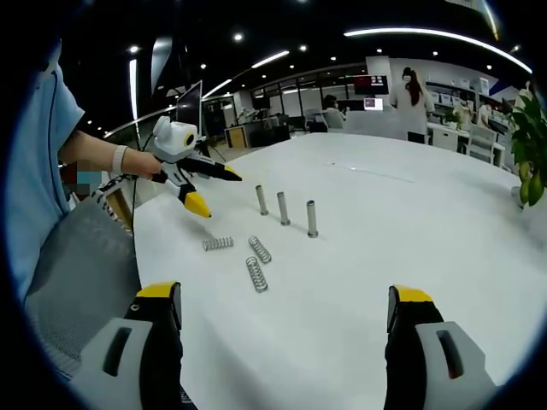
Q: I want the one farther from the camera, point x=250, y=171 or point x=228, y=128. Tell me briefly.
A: Point x=228, y=128 is farther.
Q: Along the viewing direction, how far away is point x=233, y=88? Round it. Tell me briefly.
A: Close to 500 centimeters.
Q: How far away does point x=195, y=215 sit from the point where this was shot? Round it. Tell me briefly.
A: Roughly 39 centimeters.
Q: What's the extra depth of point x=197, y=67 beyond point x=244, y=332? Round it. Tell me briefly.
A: Roughly 316 centimeters farther from the camera.
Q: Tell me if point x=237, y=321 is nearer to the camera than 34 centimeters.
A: Yes
